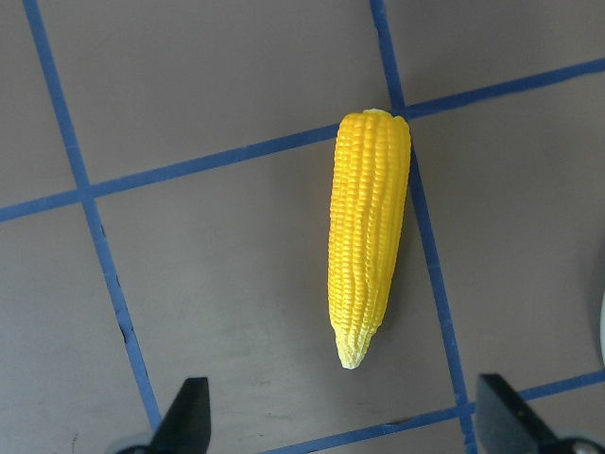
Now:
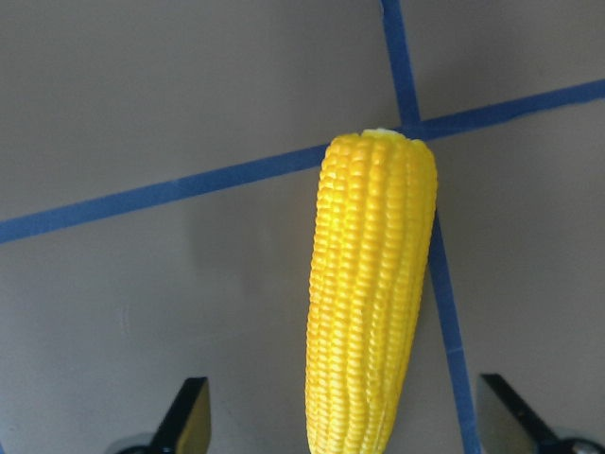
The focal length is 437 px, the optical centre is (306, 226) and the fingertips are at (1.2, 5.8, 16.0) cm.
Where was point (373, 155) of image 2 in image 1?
[367, 123]
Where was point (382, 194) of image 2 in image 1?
[372, 147]
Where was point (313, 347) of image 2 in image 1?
[332, 250]
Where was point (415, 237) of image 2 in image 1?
[394, 175]
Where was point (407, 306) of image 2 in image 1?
[390, 219]
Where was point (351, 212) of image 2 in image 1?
[353, 159]
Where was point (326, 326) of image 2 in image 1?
[339, 233]
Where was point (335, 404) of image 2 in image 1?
[345, 284]
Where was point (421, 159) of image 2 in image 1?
[397, 126]
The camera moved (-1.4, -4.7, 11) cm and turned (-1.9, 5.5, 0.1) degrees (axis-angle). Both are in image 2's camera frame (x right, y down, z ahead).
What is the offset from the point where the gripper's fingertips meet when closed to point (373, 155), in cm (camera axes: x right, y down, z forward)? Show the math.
In image 1: (367, 123)
Lens distortion: small
Without the rotation = (367, 123) rotated by (1.9, -5.5, -0.1) degrees = (325, 108)
Disparity in x = 325 − 373 = -48 px
Pixels from centre = 325 − 306 = 19 px
Depth = (focal length × move right − pixels from centre × move ahead) ÷ disparity = (437 × (-1.4) − 19 × 11) ÷ (-48) = (-611.8 − 209) ÷ (-48) = -820.8 ÷ (-48) = 17.1 cm
Right of the camera = (x − centre x) × depth ÷ focal length = (373 − 306) × 17.1 ÷ 437 = 2.6 cm
Down from the camera = (y − centre y) × depth ÷ focal length = (155 − 226) × 17.1 ÷ 437 = -2.8 cm
From the fingertips = (right, down, depth) − fingertips = (2.6, -2.8, 17.1) − (1.2, 5.8, 16.0) = (1.4, -8.6, 1.1) cm
Between the fingers? no
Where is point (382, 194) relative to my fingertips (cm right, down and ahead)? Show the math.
In image 1: (372, 147)
Lens distortion: small
Without the rotation = (372, 147) rotated by (1.9, -5.5, -0.1) degrees = (330, 133)
Disparity in y = 133 − 194 = -61 px
Pixels from centre = 133 − 226 = -93 px
Depth = (focal length × move down − pixels from centre × move ahead) ÷ disparity = (437 × (-4.7) − (-93) × 11) ÷ (-61) = (-2053.9 − (-1023)) ÷ (-61) = -1030.9 ÷ (-61) = 16.9 cm
Right of the camera = (x − centre x) × depth ÷ focal length = (382 − 306) × 16.9 ÷ 437 = 2.9 cm
Down from the camera = (y − centre y) × depth ÷ focal length = (194 − 226) × 16.9 ÷ 437 = -1.2 cm
From the fingertips = (right, down, depth) − fingertips = (2.9, -1.2, 16.9) − (1.2, 5.8, 16.0) = (1.7, -7.0, 0.9) cm
Between the fingers? no
